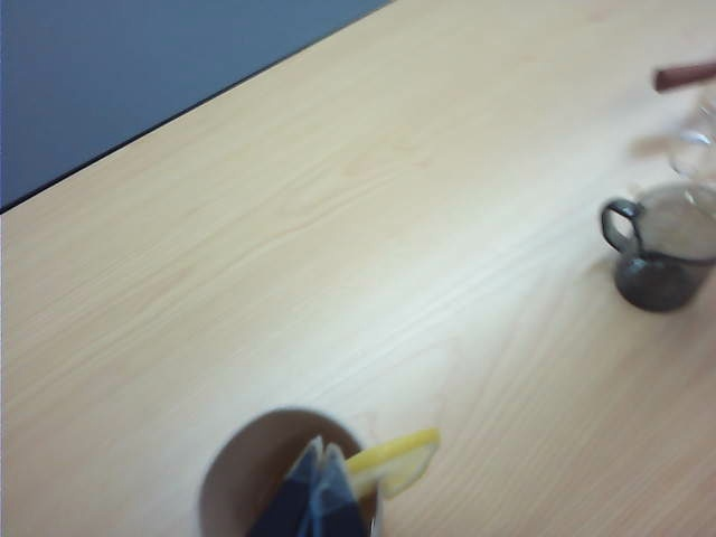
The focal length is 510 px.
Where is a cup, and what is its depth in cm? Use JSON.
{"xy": [667, 257], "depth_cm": 27.4}
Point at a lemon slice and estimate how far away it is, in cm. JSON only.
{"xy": [392, 464], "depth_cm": 18.8}
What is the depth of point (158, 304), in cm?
38.6
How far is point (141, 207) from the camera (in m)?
0.451
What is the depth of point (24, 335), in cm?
38.9
